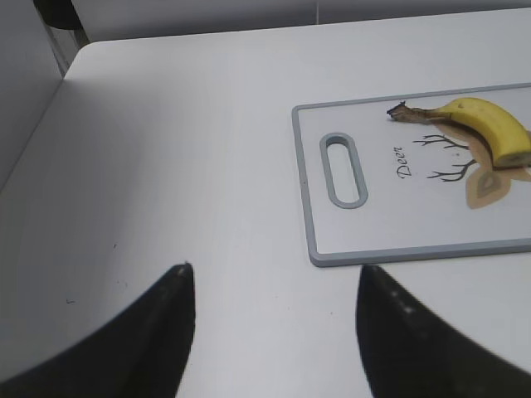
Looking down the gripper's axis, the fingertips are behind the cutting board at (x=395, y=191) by 29.1cm.
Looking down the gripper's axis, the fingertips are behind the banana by 31.6cm.
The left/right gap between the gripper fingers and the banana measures 23.9cm right.
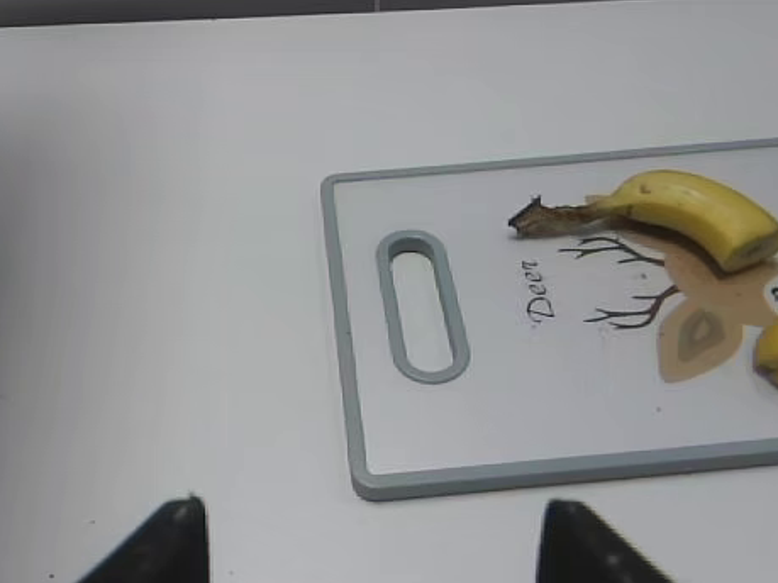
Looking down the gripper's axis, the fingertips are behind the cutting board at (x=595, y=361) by 29.2cm.
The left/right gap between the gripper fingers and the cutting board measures 11.7cm right.
